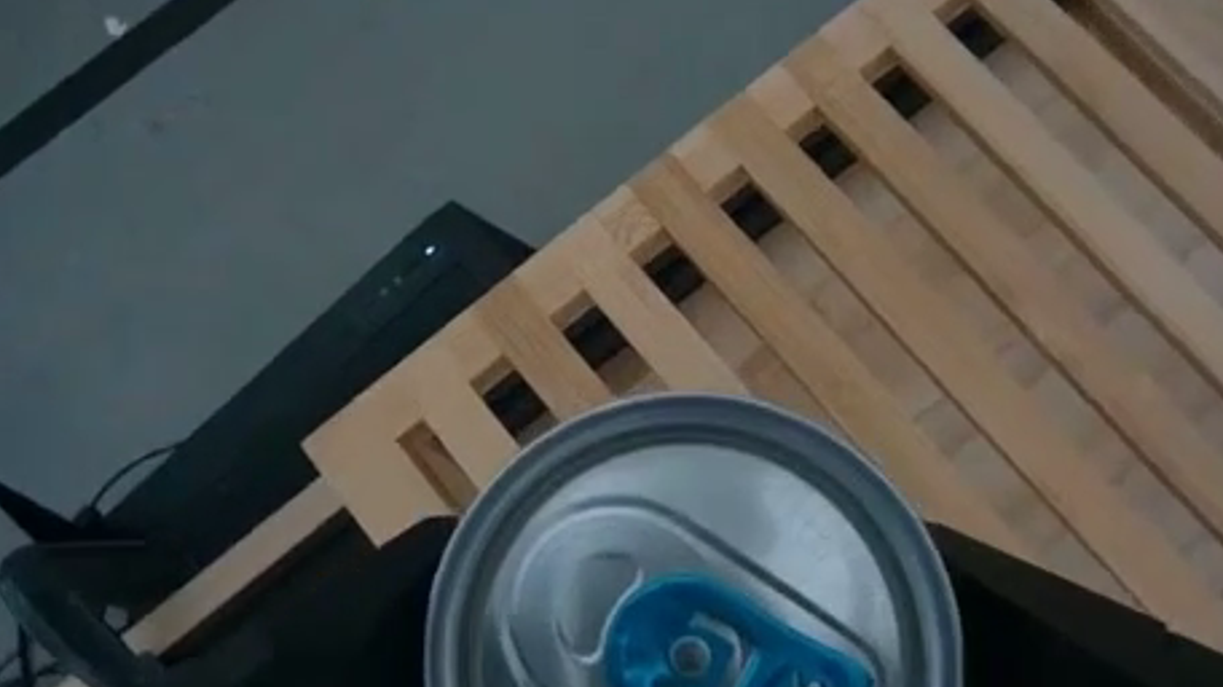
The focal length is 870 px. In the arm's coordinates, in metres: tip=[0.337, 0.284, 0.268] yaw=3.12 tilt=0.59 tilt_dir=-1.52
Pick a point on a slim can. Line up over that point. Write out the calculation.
Slim can: pixel (698, 642)
Spot straight below the gripper: (702, 571)
Gap right in the image ≈ -0.001 m
Gap up in the image ≈ -0.009 m
Image right, in the arm's axes = (cos(yaw), sin(yaw)) = (cos(3.12), sin(3.12)) = (-1.000, 0.022)
Image up, in the arm's axes = (-sin(yaw), cos(yaw)) = (-0.022, -1.000)
Move = gap right * image right + gap up * image up = -0.001 * (-1.000, 0.022) + (-0.009) * (-0.022, -1.000) = (0.001, 0.009) m
New position = tip + move = (0.337, 0.284) + (0.001, 0.009) = (0.338, 0.293) m
Length of the move = sqrt(0.001^2 + 0.009^2) = 0.009 m
Lined up already (within 0.02 m)? 0.009 < 0.02, so yes
